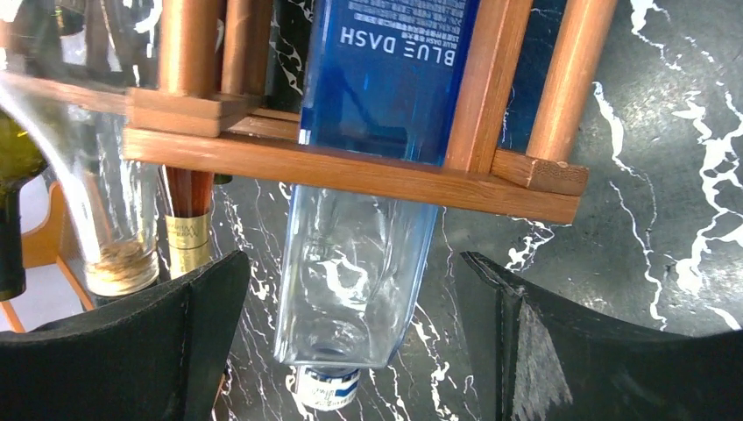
Q1. Counting pixel columns from the left edge, does the wine rack seen at (208, 132) come after the middle column?
A1. No

Q2. If the blue bottle seen at (388, 44) and the corked wine bottle seen at (22, 160) swapped places, would the blue bottle seen at (388, 44) look smaller to the camera afterward?
A2. Yes

Q3. Scanning the photo bottom row first and moving up, which gets encountered earlier, the blue bottle seen at (388, 44) or the corked wine bottle seen at (22, 160)?
A3. The corked wine bottle

Q4. Relative to the corked wine bottle seen at (22, 160), does the gripper go away from or toward it when sliding slightly left in the camera's view?
A4. Toward

Q5. In the unaltered camera image, is the corked wine bottle seen at (22, 160) to the right or left of the gripper?
A5. Left

Q6. Does the blue bottle seen at (388, 44) fall short of being as far from the camera as the corked wine bottle seen at (22, 160)?
A6. Yes

